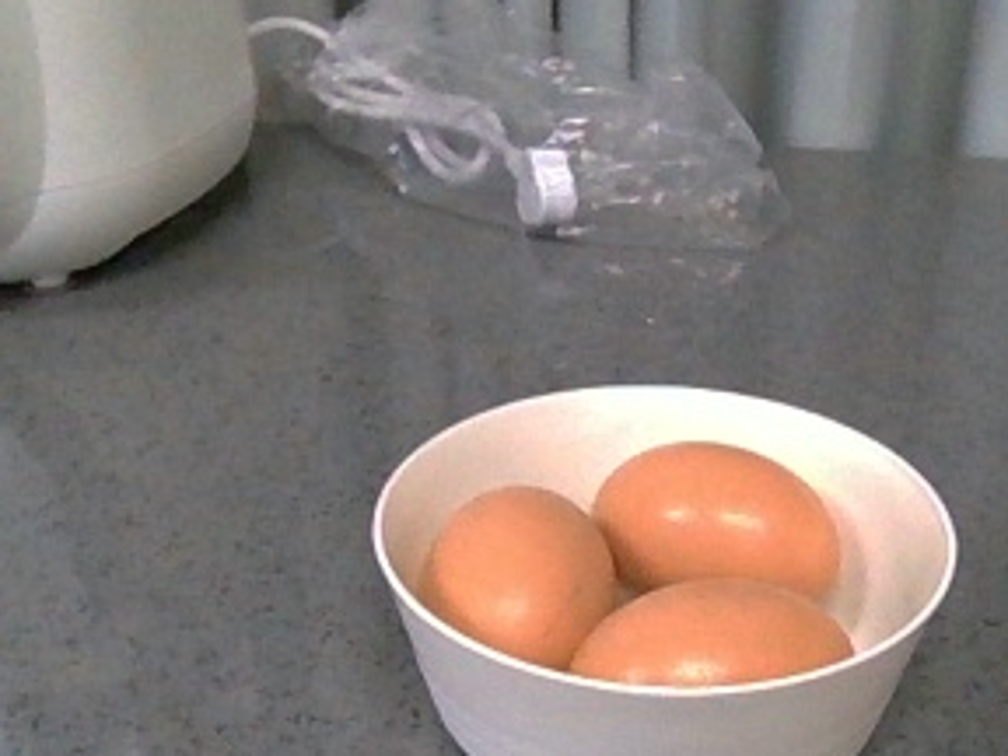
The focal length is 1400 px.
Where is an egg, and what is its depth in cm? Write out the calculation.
Pixel: (698, 635)
Edges: (580, 645), (834, 619)
Size in pixels = √((834 - 580)² + (645 - 619)²) = 255 px
True size ≈ 4.8 cm
Depth = focal length · true size / size in pixels = 1400 · 4.8 / 255 = 26.4 cm
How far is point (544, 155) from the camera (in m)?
0.56
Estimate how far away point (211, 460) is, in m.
0.40
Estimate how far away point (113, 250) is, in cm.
50.9
